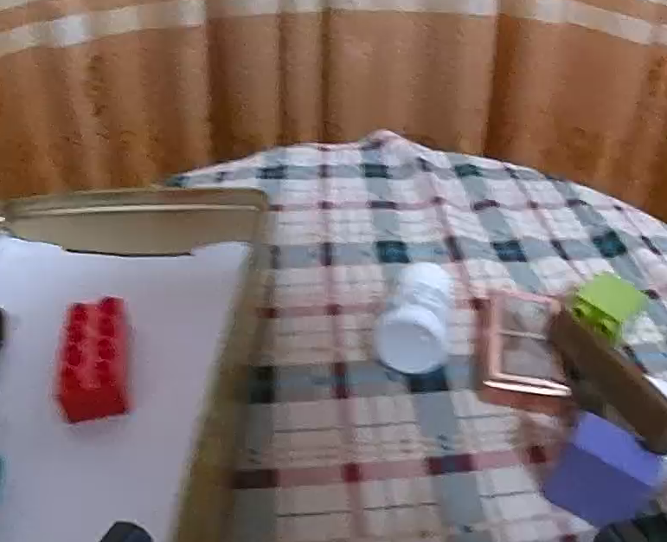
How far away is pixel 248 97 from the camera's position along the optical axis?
59.7cm

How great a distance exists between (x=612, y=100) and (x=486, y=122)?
230mm

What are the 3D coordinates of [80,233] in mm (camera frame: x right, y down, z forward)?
(-162, -30, 314)

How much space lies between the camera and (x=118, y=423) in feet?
0.692

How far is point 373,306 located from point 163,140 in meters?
0.460

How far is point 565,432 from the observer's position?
0.720 feet

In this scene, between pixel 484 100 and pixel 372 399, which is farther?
pixel 484 100

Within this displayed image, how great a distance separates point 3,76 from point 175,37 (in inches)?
10.07

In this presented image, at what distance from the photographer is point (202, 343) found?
9.94 inches

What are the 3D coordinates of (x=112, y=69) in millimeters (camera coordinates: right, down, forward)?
(-264, -252, 570)

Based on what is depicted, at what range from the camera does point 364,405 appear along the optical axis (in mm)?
236

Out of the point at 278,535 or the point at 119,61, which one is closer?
the point at 278,535

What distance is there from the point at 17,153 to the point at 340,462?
66.6 cm

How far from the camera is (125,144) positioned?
0.636 metres

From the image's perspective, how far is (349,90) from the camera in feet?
1.907

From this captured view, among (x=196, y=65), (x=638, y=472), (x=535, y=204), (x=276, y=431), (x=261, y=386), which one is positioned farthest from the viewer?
(x=196, y=65)

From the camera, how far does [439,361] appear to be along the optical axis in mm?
240

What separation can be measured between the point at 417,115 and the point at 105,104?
368mm

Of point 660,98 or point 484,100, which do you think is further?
point 660,98

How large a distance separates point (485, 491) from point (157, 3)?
23.13 inches

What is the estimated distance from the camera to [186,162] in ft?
2.073

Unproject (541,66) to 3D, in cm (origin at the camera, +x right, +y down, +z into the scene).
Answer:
(24.2, -25.9, 57.6)

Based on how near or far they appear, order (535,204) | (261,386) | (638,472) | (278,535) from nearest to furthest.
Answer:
(638,472)
(278,535)
(261,386)
(535,204)
